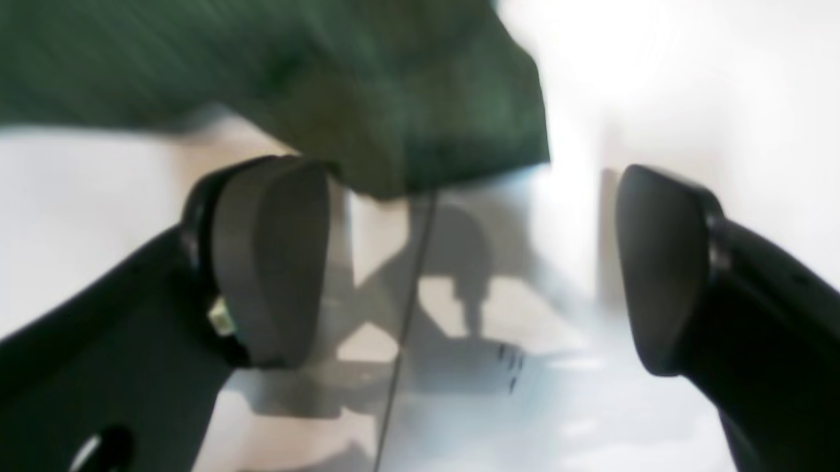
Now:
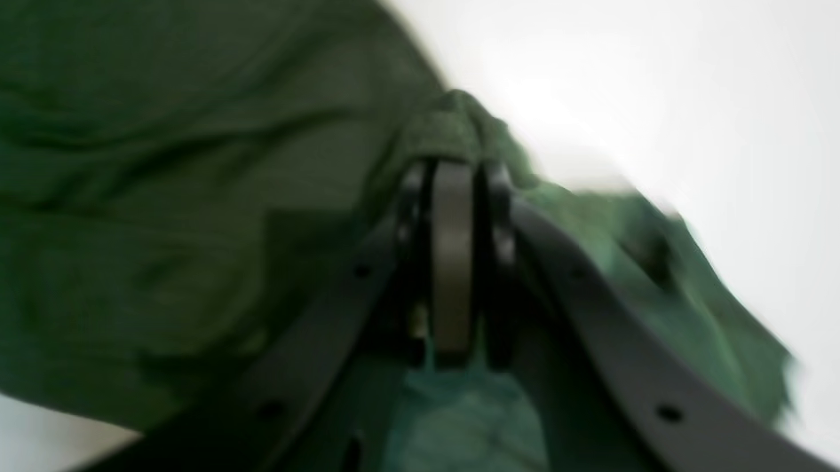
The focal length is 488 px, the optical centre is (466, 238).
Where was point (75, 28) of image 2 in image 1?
out of view
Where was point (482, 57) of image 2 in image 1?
out of view
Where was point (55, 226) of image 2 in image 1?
out of view
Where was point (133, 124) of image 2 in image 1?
out of view
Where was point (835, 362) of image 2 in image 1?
out of view
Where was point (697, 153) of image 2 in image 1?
out of view
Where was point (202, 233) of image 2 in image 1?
out of view
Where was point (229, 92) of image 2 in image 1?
out of view
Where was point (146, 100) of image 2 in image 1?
out of view
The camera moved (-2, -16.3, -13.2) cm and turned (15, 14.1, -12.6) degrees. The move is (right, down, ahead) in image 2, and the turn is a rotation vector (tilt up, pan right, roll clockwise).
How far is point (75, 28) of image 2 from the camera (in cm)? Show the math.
In image 1: out of view, so can't triangulate
Depth: about 17.6 cm
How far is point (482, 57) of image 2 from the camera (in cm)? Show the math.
In image 1: out of view, so can't triangulate
Depth: about 22.5 cm
